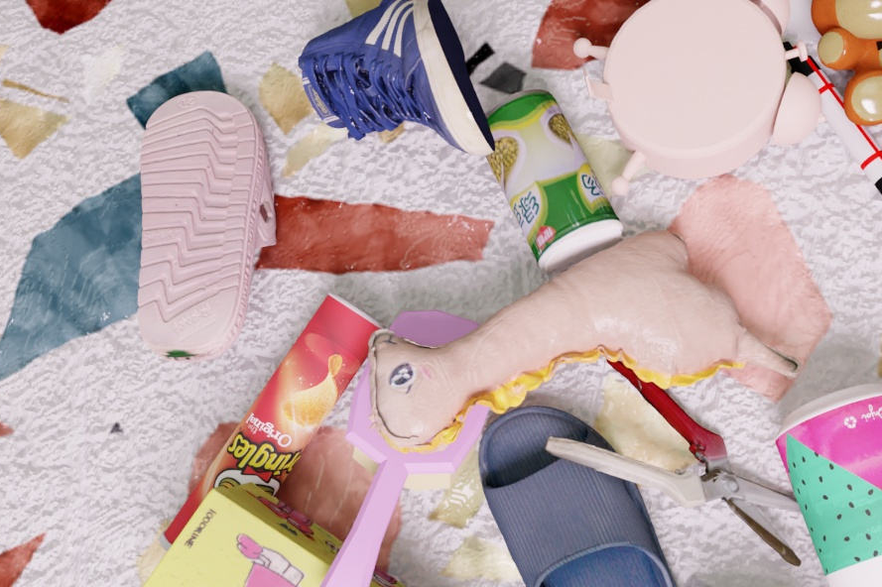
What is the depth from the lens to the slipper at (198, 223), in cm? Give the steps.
Edges: (209, 91), (205, 357)
True size across the view: about 20.5 cm
Apparent size = sqrt((209 - 205)^2 + (357 - 91)^2) = 266 px
Focal length: about 910 px
Distance from the camera = focal length * true size / apparent size = 910 * 20.5 / 266 = 70.1 cm
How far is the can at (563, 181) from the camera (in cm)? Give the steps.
Edges: (508, 99), (586, 257)
True size across the view: about 12.9 cm
Apparent size = sqrt((586 - 508)^2 + (257 - 99)^2) = 176 px
Distance from the camera = focal length * true size / apparent size = 910 * 12.9 / 176 = 66.7 cm
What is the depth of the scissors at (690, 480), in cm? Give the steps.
Edges: (546, 446), (800, 562)
True size across the view: about 19.1 cm
Apparent size = sqrt((800 - 546)^2 + (562 - 446)^2) = 279 px
Distance from the camera = focal length * true size / apparent size = 910 * 19.1 / 279 = 62.3 cm
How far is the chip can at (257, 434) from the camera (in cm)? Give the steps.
Edges: (339, 297), (169, 544)
True size across the view: about 22.0 cm
Apparent size = sqrt((339 - 169)^2 + (544 - 297)^2) = 300 px
Distance from the camera = focal length * true size / apparent size = 910 * 22.0 / 300 = 66.7 cm
